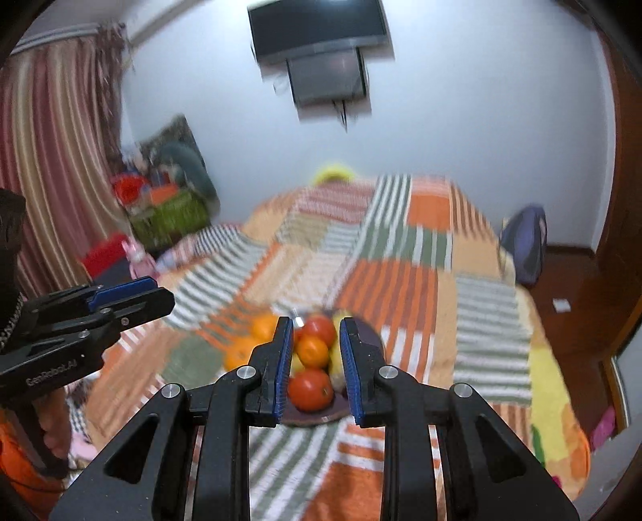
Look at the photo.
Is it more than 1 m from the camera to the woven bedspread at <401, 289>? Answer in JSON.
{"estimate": false}
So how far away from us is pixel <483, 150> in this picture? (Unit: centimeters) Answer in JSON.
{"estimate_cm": 104.4}
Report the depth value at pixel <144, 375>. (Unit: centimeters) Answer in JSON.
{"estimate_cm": 31.6}
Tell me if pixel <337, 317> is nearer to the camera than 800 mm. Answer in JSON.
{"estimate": true}
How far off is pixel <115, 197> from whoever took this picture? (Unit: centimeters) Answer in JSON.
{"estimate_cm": 132.1}
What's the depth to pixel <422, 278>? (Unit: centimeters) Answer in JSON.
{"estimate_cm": 42.4}
